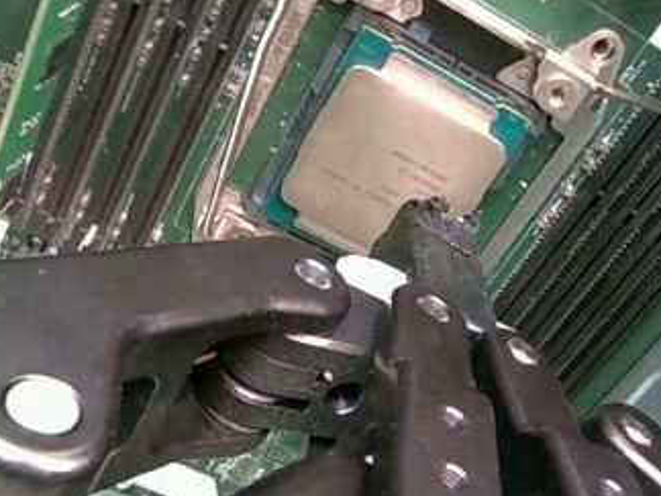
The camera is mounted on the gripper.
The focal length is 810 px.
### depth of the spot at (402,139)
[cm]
19 cm.

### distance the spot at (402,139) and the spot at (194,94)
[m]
0.05 m.

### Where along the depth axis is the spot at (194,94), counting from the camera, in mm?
190 mm.

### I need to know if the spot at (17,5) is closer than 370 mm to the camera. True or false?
True.

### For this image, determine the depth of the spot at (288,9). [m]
0.18 m.

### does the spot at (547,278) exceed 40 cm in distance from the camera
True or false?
False.

